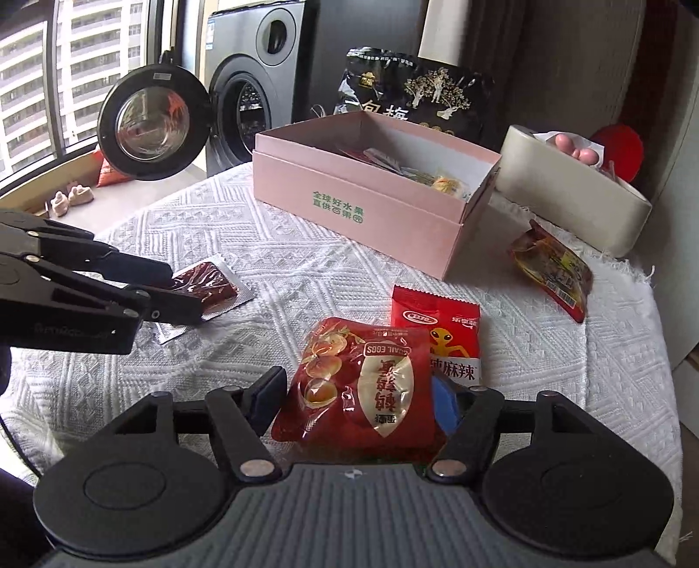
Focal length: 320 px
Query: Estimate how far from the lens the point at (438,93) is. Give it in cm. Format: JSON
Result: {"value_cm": 38.9}
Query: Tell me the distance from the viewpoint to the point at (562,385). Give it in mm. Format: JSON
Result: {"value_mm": 185}
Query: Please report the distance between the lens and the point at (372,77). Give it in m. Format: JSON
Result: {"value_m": 0.422}
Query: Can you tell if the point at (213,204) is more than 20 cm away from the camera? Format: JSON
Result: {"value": true}
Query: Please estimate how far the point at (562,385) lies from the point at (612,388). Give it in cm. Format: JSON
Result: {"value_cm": 6.0}
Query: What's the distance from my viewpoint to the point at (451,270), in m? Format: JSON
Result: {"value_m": 0.260}
